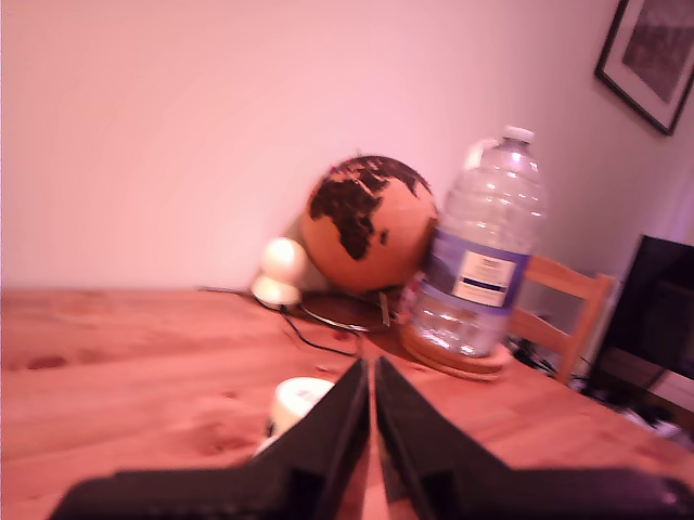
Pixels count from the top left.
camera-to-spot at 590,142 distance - 1.56 m
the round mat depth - 0.76 m
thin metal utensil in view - Nope
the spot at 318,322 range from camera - 0.84 m
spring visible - Nope
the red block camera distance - Not found
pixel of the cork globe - 363,222
